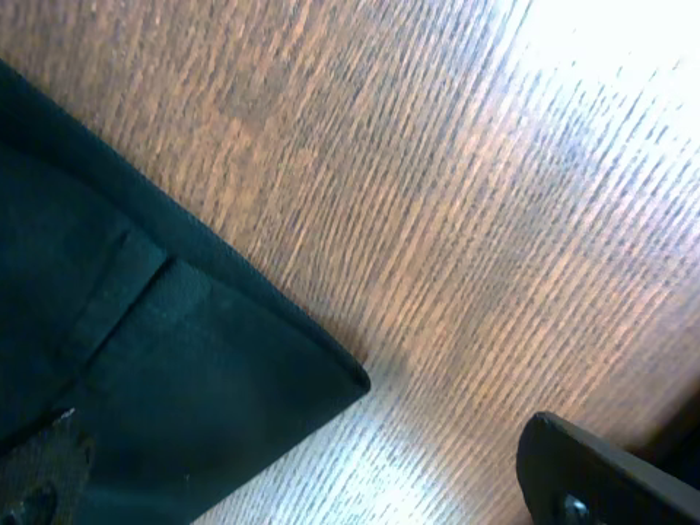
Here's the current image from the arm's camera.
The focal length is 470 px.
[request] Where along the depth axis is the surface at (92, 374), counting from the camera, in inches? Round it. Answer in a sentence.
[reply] In this image, the depth of the surface at (92, 374) is roughly 5 in.
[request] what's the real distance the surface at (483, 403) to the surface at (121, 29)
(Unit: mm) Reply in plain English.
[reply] Straight-line distance, the surface at (483, 403) to the surface at (121, 29): 128 mm.
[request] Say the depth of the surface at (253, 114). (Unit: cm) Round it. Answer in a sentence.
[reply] From the viewpoint of this photo, the surface at (253, 114) is 10 cm away.
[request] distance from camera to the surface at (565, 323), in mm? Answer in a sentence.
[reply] Measured from the camera, the surface at (565, 323) is 126 mm away.
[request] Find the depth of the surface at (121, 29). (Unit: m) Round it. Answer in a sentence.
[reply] The camera is separated from the surface at (121, 29) by 0.09 m.
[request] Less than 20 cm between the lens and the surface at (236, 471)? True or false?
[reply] True.
